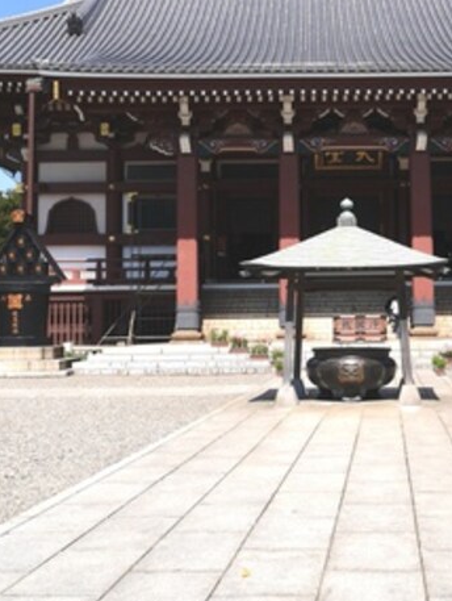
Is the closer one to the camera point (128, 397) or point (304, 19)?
point (128, 397)

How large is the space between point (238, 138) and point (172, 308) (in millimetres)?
4735

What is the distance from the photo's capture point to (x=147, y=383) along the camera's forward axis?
18.1m

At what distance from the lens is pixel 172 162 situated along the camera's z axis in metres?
24.8

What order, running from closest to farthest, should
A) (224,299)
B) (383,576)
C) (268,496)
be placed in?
(383,576) < (268,496) < (224,299)

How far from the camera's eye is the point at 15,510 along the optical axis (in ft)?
23.5

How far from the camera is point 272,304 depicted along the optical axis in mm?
23602

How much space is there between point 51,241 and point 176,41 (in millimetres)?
6302

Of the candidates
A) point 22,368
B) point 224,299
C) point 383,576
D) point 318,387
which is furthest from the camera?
point 224,299

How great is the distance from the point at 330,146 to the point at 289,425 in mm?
13075

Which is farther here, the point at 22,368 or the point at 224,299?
the point at 224,299

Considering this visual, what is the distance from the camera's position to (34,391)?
1704 centimetres

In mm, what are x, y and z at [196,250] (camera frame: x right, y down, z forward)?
(-705, -1263, 22547)

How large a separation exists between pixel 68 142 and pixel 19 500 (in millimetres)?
18570

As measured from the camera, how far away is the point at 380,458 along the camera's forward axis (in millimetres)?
8783

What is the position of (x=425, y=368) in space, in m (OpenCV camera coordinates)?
(4.22, 1.44, 18.98)

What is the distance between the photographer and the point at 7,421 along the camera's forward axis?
1277 centimetres

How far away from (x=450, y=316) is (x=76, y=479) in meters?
15.8

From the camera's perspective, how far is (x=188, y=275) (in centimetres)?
2246

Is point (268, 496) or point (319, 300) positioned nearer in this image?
point (268, 496)

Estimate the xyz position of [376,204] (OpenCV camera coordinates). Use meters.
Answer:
(4.48, -2.86, 26.45)

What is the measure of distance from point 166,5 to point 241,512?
22.5m

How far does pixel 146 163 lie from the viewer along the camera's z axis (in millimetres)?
24899
